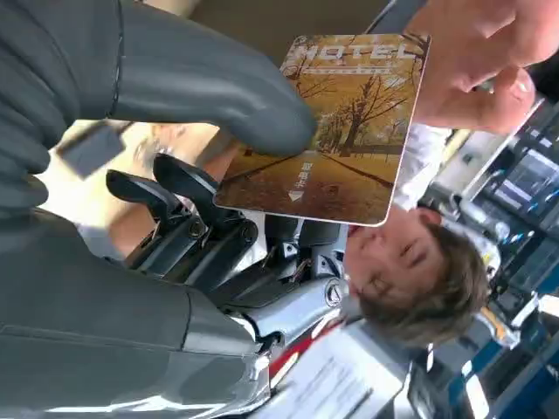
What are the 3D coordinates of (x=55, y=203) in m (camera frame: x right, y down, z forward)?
(-0.290, -0.007, 0.512)

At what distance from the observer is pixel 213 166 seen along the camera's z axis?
692 mm

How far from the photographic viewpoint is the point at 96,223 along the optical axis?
589 millimetres

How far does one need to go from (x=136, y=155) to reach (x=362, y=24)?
14.69 inches

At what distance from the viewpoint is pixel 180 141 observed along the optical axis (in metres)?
0.609

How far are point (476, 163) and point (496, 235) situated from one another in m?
0.981

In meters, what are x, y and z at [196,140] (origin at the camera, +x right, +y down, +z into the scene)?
(-0.135, -0.113, 0.633)

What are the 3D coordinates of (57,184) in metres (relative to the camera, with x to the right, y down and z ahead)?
(-0.279, -0.031, 0.496)

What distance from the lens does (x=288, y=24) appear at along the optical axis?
0.364 m

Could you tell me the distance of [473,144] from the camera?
9.504ft

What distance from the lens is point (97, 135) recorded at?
0.481 metres

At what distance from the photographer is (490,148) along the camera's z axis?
2.843 m

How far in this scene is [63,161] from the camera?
47.5cm

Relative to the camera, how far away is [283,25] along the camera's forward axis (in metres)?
0.367
